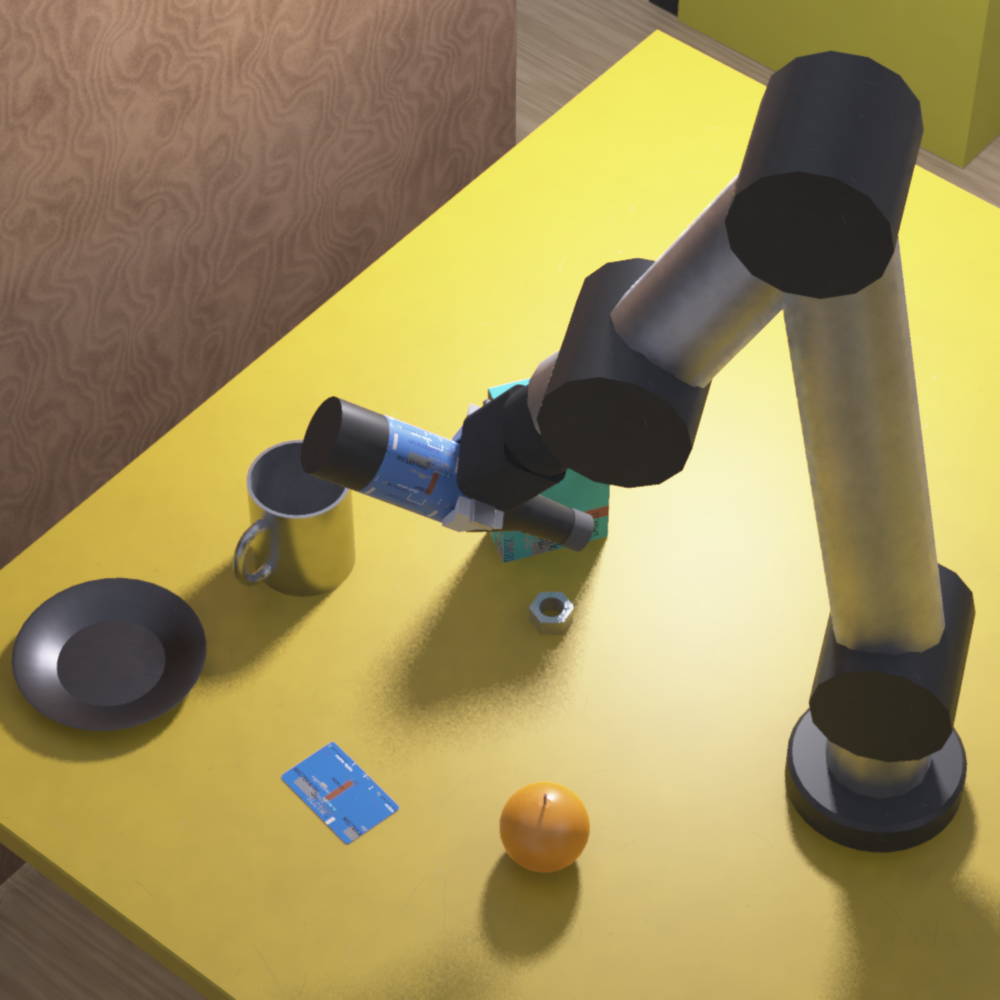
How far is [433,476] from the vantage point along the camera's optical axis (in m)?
2.19

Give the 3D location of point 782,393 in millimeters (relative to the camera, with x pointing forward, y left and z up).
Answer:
(2652, -250, 94)

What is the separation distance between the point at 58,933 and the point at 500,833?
3.195ft

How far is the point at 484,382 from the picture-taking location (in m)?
2.66

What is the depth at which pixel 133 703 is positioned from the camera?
241.9 centimetres

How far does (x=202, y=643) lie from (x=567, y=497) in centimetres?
32.4

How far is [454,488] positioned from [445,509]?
18mm

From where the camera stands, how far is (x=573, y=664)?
2453mm

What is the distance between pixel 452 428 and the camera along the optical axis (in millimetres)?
2625

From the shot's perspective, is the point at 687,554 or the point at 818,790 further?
the point at 687,554

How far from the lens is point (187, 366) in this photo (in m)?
2.96

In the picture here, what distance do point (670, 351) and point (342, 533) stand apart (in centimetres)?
55.5

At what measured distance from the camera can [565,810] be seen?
228.3 centimetres

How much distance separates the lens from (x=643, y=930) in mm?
2285

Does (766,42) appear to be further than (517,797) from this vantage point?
Yes

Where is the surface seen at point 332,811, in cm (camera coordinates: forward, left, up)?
(235.6, 13.2, -24.5)

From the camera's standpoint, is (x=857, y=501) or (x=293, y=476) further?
(x=293, y=476)
